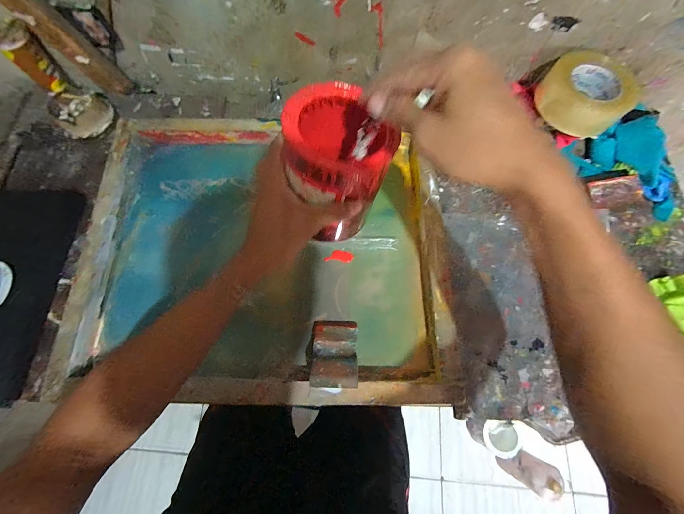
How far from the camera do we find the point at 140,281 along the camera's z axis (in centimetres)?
47.5

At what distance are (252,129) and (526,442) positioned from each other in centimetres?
104.3

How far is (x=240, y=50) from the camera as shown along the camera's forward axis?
54.5 centimetres

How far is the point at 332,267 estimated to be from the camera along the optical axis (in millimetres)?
484

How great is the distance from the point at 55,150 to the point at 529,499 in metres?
1.424

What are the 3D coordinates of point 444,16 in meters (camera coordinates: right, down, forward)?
(0.159, -0.374, 0.463)

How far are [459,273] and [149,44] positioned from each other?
2.270ft

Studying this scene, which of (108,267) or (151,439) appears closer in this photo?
(108,267)

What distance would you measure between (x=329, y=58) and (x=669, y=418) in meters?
0.623

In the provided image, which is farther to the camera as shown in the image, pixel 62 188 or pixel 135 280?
pixel 62 188

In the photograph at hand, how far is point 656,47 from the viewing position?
1.581 feet

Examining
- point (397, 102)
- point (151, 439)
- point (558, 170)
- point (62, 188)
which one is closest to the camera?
point (558, 170)

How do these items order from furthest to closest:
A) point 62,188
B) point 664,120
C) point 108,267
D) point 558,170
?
point 664,120 > point 62,188 > point 108,267 > point 558,170

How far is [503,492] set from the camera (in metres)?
0.890

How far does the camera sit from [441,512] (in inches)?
35.90

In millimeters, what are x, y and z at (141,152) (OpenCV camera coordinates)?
(-357, -186, 530)

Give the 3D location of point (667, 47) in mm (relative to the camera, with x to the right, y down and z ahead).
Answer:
(523, -336, 479)

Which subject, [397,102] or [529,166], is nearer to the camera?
[529,166]

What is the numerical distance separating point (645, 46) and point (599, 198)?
0.830 ft

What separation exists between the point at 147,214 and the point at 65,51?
305mm

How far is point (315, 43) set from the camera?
0.521 m

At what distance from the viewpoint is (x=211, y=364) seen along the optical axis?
16.27 inches

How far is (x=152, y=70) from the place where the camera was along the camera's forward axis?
604 mm
